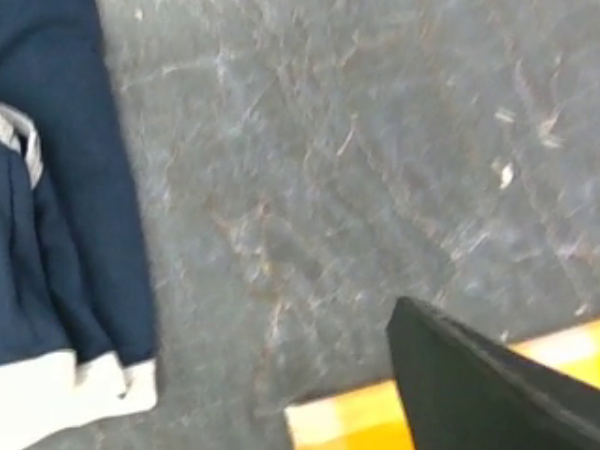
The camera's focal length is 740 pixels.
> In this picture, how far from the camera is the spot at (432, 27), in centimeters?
29.1 cm
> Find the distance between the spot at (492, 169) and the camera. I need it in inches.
11.8 in
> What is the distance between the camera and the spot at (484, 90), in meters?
0.297 m
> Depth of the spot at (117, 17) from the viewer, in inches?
10.5 in
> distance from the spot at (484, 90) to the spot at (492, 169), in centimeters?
3.1 cm
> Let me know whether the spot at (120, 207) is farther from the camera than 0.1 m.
yes
